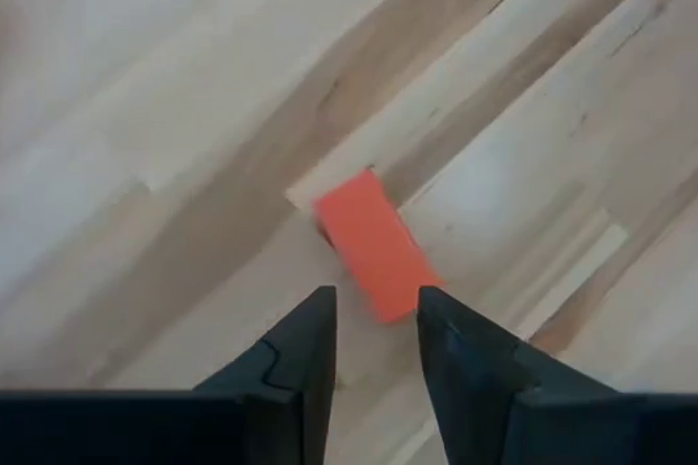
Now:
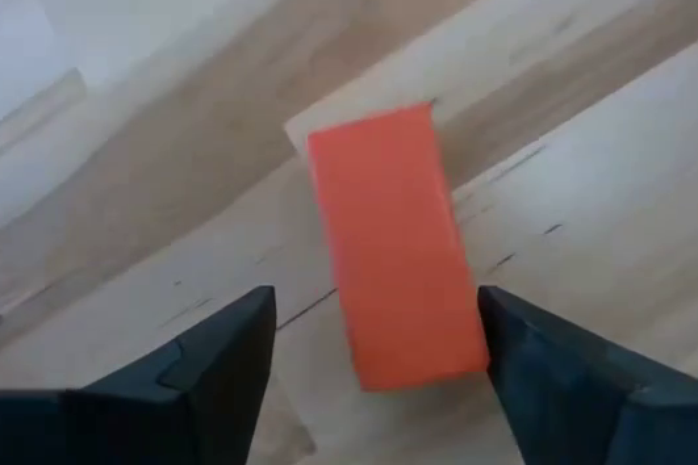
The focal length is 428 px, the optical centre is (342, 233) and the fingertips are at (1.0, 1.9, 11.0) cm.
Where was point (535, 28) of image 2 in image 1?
[420, 115]
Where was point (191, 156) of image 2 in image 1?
[229, 222]
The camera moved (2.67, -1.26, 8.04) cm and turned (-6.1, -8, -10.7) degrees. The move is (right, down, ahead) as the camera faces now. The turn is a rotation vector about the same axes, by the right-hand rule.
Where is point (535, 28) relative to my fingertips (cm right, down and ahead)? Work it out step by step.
Same point in image 1: (420, 115)
Lens distortion: small
Without the rotation = (420, 115) rotated by (6.1, 8, 10.7) degrees = (514, 82)
Parallax in y = 82 − 28 = 54 px
Pixels from centre = 82 − 233 = -151 px
Depth = (focal length × move down − pixels from centre × move ahead) / parallax = (428 × (-1.26) − (-151) × 8.04) / 54 = (-539.28 − (-1214.04)) / 54 = 674.76 / 54 = 12.5 cm
Right of the camera = (x − centre x) × depth / focal length = (535 − 342) × 12.5 / 428 = 5.6 cm
Down from the camera = (y − centre y) × depth / focal length = (28 − 233) × 12.5 / 428 = -6.0 cm
Offset = (right, down, depth) − fingertips = (5.6, -6.0, 12.5) − (1.0, 1.9, 11.0) = (4.6, -7.9, 1.5) cm
Between the fingers? no
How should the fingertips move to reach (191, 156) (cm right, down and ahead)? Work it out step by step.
Same point in image 1: (229, 222)
Lens distortion: small
Without the rotation = (229, 222) rotated by (6.1, 8, 10.7) degrees = (298, 162)
Parallax in x = 298 − 191 = 107 px
Pixels from centre = 298 − 342 = -44 px
Depth = (focal length × move right − pixels from centre × move ahead) / parallax = (428 × 2.67 − (-44) × 8.04) / 107 = (1142.76 − (-353.76)) / 107 = 1496.52 / 107 = 14.0 cm
Right of the camera = (x − centre x) × depth / focal length = (191 − 342) × 14.0 / 428 = -4.9 cm
Down from the camera = (y − centre y) × depth / focal length = (156 − 233) × 14.0 / 428 = -2.5 cm
Offset = (right, down, depth) − fingertips = (-4.9, -2.5, 14.0) − (1.0, 1.9, 11.0) = (-5.9, -4.4, 3.0) cm
Between the fingers? no
